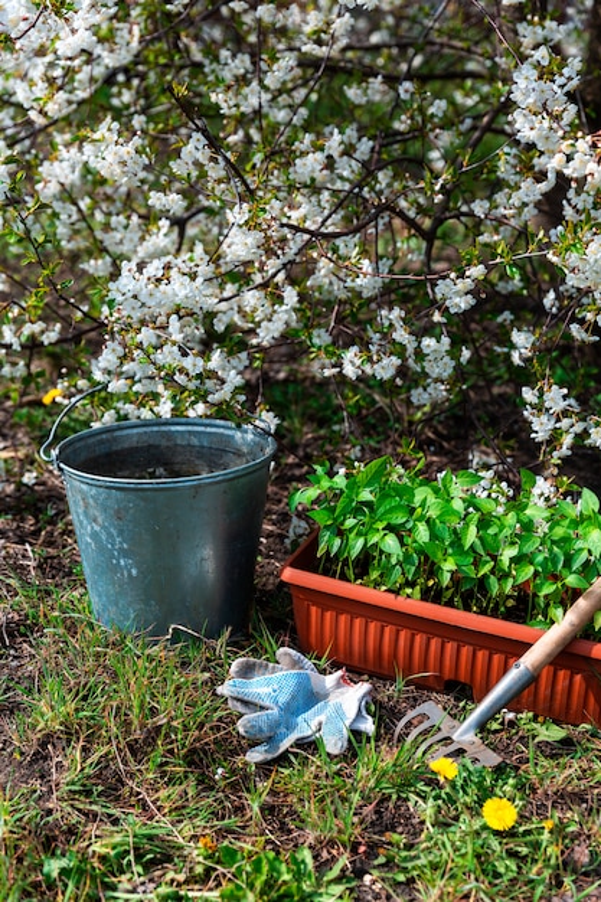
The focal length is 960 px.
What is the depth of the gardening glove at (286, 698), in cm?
218.0
